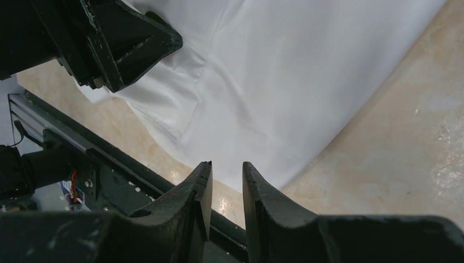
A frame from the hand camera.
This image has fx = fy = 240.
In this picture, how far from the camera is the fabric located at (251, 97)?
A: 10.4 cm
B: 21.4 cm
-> B
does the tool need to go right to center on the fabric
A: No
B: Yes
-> B
